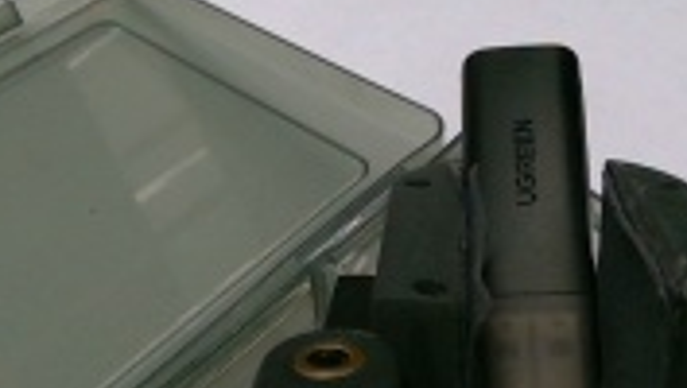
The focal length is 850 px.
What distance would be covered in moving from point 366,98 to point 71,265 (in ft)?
0.261

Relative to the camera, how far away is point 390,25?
0.874ft

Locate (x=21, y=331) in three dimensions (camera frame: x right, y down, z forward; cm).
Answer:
(-7.0, 3.1, 19.7)

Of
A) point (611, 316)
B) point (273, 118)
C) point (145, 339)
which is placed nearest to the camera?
point (611, 316)

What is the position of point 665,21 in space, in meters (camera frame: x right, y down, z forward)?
(0.106, -0.057, 0.267)

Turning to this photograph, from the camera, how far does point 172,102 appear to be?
0.239 meters

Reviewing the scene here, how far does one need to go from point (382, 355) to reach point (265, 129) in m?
0.161

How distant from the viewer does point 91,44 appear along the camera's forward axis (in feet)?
0.834

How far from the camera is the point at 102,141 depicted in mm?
232

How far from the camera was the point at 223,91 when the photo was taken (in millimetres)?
239

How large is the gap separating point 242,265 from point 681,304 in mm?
143

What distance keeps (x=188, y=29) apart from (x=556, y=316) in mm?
180

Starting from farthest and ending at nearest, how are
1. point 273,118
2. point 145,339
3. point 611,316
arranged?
point 273,118 > point 145,339 > point 611,316

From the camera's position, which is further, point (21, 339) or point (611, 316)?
point (21, 339)

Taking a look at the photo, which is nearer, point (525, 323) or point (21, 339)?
point (525, 323)

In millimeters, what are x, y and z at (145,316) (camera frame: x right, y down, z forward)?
(-44, 28, 198)

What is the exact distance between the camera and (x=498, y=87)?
114mm

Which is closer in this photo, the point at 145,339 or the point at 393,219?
the point at 393,219

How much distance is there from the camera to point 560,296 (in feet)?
0.311

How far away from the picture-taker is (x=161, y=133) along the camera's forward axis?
0.762ft

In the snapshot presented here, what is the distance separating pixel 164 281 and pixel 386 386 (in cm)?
14.2

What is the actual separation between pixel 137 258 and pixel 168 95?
53 mm

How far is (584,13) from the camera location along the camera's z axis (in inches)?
10.63
